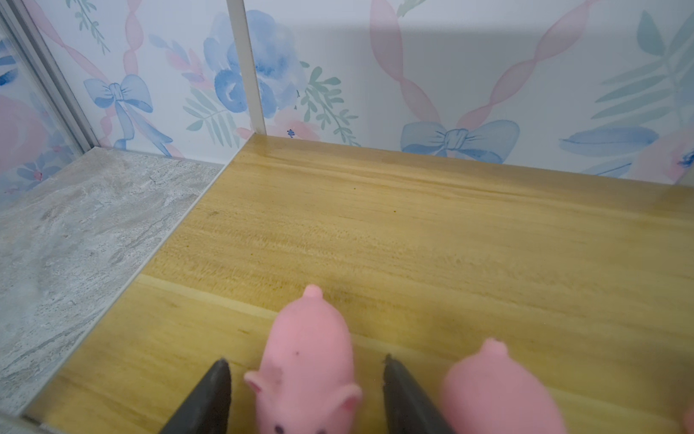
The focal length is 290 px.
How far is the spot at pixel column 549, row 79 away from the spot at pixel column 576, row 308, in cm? About 32 cm, straight-line.
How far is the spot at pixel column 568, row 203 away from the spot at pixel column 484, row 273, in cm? About 8 cm, straight-line.
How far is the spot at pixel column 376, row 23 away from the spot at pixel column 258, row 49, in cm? About 16 cm, straight-line.
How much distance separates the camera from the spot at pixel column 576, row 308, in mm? 136 mm.
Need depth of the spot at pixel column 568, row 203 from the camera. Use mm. 184 mm, roughly.
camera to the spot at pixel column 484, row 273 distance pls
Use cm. 15 cm.
